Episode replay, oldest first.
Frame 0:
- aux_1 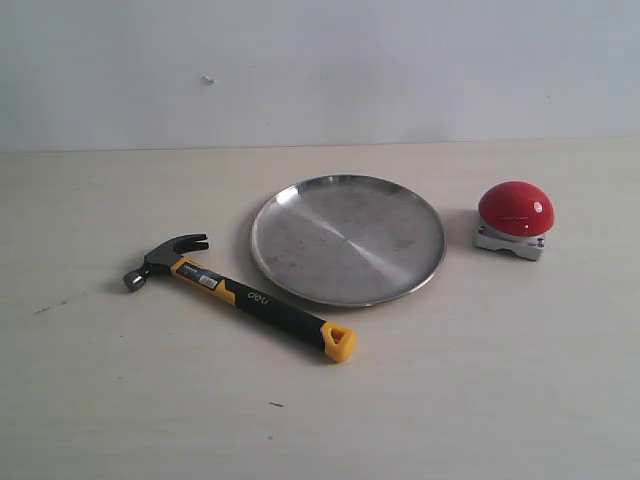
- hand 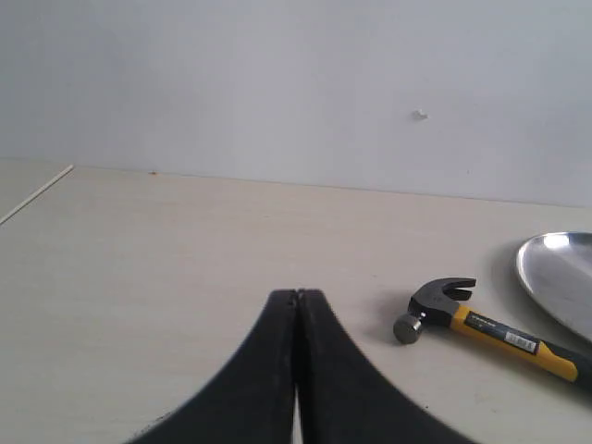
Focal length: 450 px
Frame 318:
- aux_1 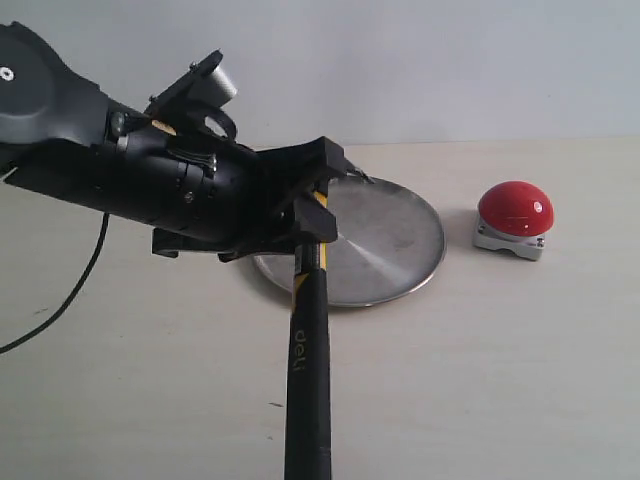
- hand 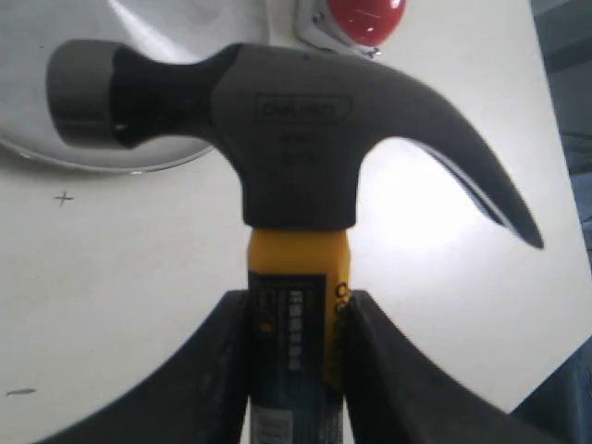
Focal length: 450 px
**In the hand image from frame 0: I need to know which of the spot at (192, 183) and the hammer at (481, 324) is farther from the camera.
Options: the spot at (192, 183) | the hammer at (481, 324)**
the spot at (192, 183)

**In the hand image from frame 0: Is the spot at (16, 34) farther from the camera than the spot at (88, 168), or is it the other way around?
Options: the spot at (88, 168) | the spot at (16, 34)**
the spot at (88, 168)

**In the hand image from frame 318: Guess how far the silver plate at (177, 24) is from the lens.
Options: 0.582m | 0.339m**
0.339m

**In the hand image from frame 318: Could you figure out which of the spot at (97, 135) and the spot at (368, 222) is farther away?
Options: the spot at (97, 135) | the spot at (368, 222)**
the spot at (368, 222)

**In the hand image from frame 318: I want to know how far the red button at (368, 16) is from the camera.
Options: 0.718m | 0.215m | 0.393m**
0.393m

